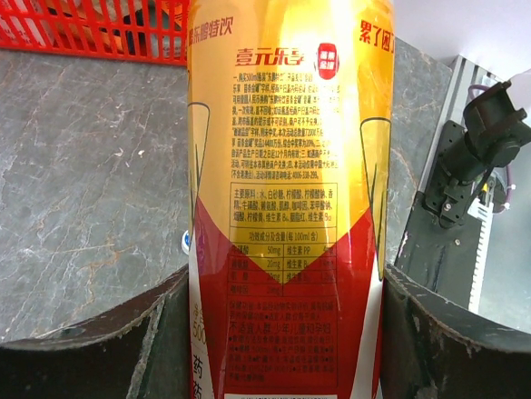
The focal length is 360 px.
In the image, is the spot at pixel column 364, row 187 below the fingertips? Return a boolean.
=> false
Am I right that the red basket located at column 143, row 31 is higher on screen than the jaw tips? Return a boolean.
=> true
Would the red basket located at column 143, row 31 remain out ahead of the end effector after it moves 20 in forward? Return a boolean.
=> false
